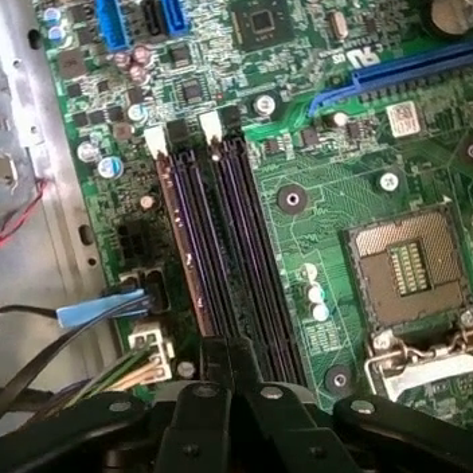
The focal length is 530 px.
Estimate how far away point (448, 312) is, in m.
0.210
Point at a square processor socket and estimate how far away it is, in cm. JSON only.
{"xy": [410, 274], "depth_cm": 21.2}
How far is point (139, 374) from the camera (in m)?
0.180
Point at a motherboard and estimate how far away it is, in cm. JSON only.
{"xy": [339, 89], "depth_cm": 19.6}
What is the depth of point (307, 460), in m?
0.084
